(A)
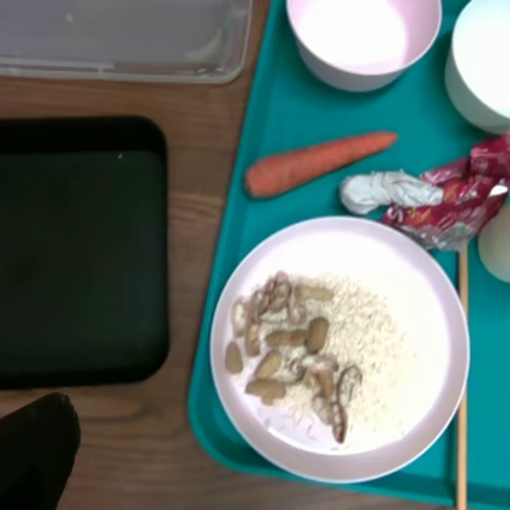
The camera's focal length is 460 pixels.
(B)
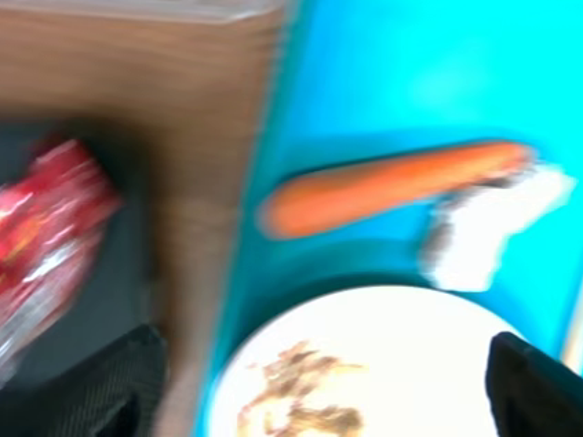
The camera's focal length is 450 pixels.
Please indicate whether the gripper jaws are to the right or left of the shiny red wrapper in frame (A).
Left.
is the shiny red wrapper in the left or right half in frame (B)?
Left.
